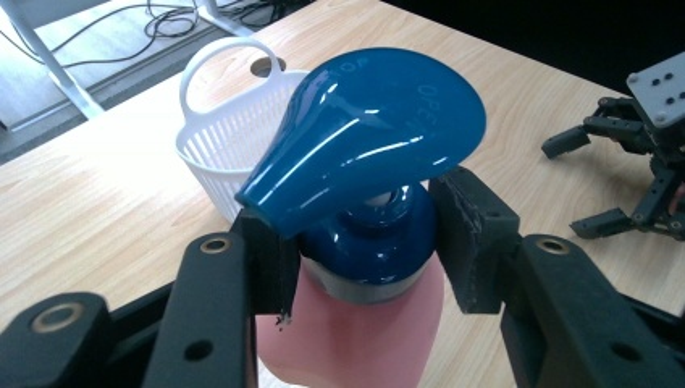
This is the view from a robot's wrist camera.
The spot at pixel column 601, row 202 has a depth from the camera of 33.6 cm.
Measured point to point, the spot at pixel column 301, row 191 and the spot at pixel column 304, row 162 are 0.6 cm apart.
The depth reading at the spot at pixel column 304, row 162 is 6.5 cm.
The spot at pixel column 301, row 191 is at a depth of 6.6 cm.
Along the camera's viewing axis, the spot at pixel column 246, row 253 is 7.4 cm out.
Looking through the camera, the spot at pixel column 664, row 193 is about 26.7 cm away.
